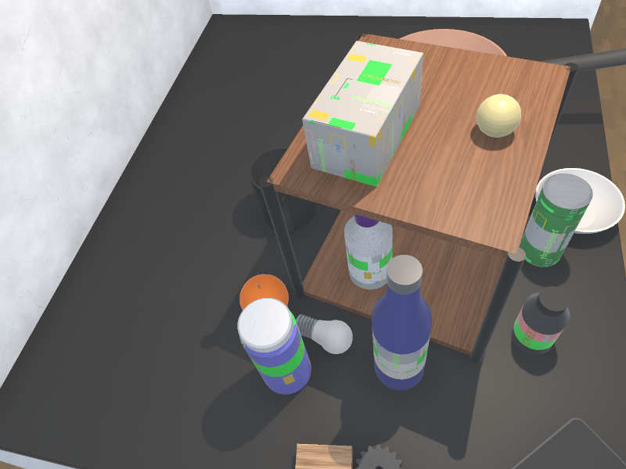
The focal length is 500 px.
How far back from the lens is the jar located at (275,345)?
48.7 centimeters.
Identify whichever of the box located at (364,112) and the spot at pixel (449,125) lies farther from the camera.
The spot at pixel (449,125).
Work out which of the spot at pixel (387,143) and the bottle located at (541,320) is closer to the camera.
The spot at pixel (387,143).
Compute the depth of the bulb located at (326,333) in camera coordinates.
60.2 centimeters.
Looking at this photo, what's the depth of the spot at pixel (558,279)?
64.7 centimeters.
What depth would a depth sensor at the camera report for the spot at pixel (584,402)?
55.8 centimeters.
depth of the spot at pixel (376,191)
46.8 centimeters.
